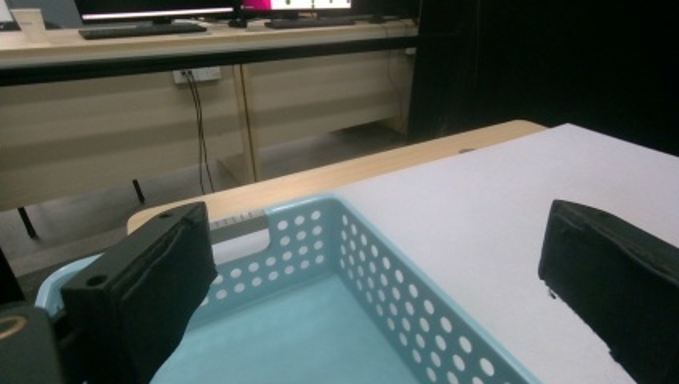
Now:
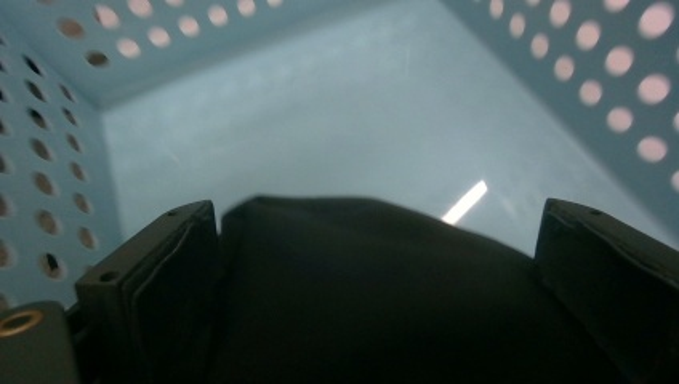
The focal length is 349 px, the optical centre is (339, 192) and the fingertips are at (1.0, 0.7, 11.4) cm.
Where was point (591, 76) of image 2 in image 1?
[414, 346]
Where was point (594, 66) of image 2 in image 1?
[413, 341]
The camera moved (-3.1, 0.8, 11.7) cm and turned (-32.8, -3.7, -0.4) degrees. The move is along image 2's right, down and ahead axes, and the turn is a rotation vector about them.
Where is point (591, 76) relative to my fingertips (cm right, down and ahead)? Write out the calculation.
Match in image 1: (414, 346)
Lens distortion: small
Without the rotation = (414, 346) rotated by (32.8, 3.7, 0.4) degrees = (432, 138)
Disparity in x = 432 - 591 = -159 px
Pixels from centre = 432 - 339 = 93 px
Depth = (focal length * move right - pixels from centre * move ahead) / disparity = (349 * (-3.1) - 93 * 11.7) / (-159) = (-1081.9 - 1088.1) / (-159) = -2170 / (-159) = 13.6 cm
Right of the camera = (x - centre x) * depth / focal length = (591 - 339) * 13.6 / 349 = 9.8 cm
Down from the camera = (y - centre y) * depth / focal length = (76 - 192) * 13.6 / 349 = -4.5 cm
From the fingertips = (right, down, depth) - fingertips = (9.8, -4.5, 13.6) - (1.0, 0.7, 11.4) = (8.8, -5.2, 2.2) cm
Between the fingers? no
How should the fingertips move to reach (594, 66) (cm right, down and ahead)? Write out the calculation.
Match in image 1: (413, 341)
Lens distortion: small
Without the rotation = (413, 341) rotated by (32.8, 3.7, 0.4) degrees = (431, 134)
Disparity in x = 431 - 594 = -163 px
Pixels from centre = 431 - 339 = 92 px
Depth = (focal length * move right - pixels from centre * move ahead) / disparity = (349 * (-3.1) - 92 * 11.7) / (-163) = (-1081.9 - 1076.4) / (-163) = -2158.3 / (-163) = 13.2 cm
Right of the camera: about 9.8 cm
Down from the camera: about -4.9 cm
From the fingertips = (right, down, depth) - fingertips = (9.8, -4.9, 13.2) - (1.0, 0.7, 11.4) = (8.8, -5.6, 1.8) cm
Between the fingers? no
